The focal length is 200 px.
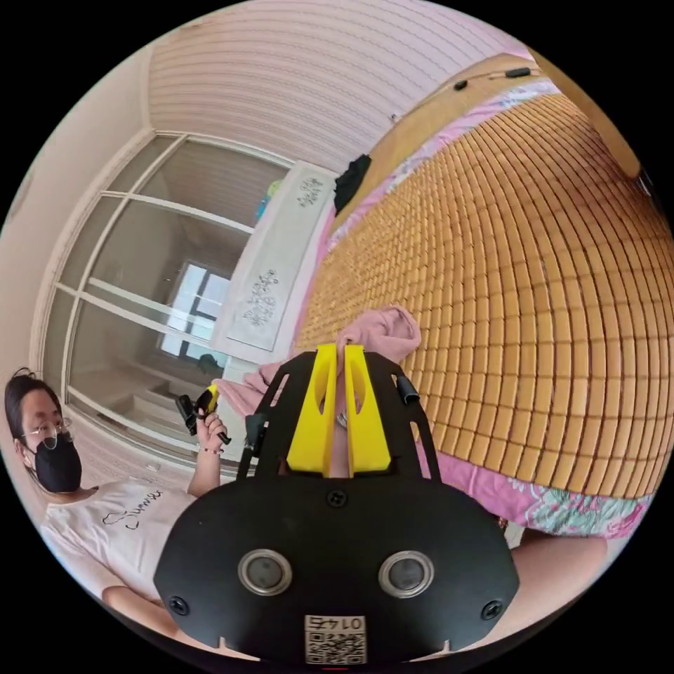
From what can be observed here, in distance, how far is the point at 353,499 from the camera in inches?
1.72

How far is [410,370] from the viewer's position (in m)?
0.32

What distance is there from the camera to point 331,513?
40 mm
